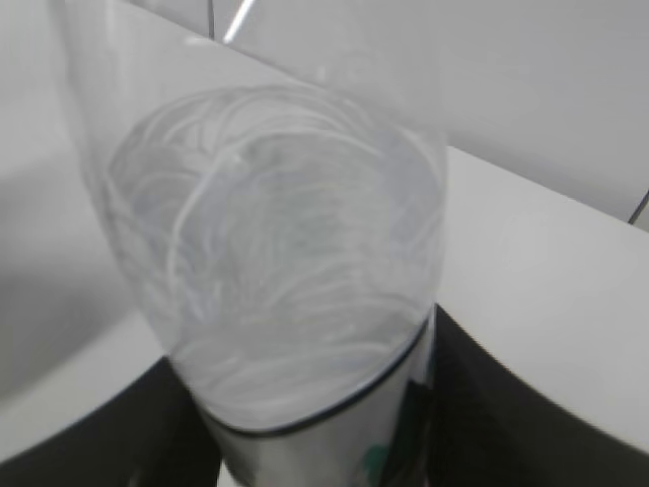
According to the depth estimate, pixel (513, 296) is 28.4cm from the camera.
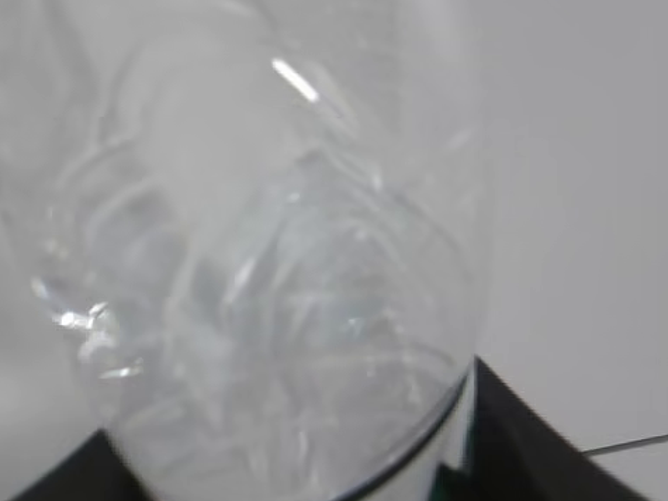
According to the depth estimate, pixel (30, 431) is 21.7cm from the camera.
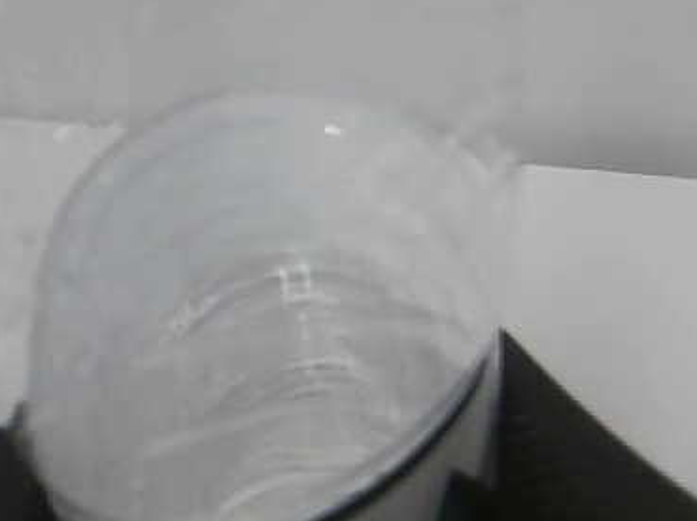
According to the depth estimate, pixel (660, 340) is 31.0cm from the camera.
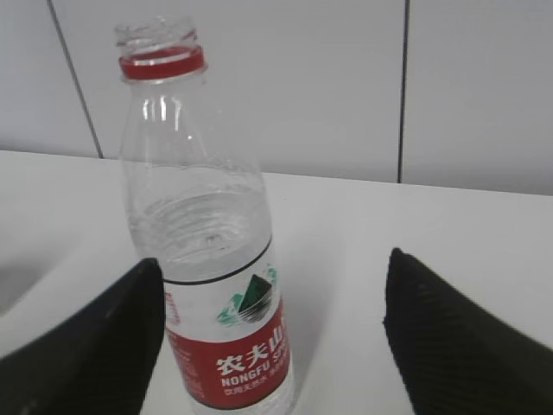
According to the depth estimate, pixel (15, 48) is 53.5cm from the camera.
